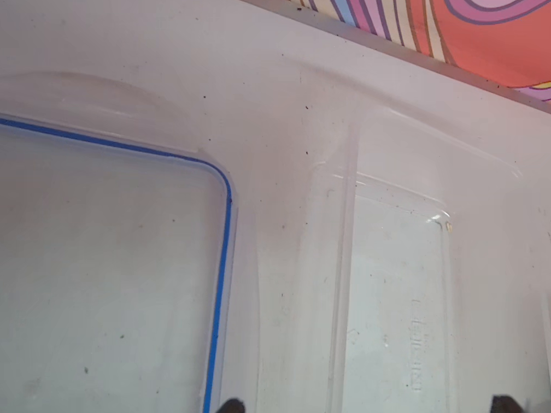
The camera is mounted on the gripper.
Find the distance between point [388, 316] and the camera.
25.4 centimeters

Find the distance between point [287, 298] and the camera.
23.7 centimeters

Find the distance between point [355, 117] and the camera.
30.3 centimeters

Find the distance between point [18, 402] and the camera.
19.0 centimeters

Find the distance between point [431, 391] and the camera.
24.5 centimeters

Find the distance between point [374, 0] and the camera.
34.0 centimeters

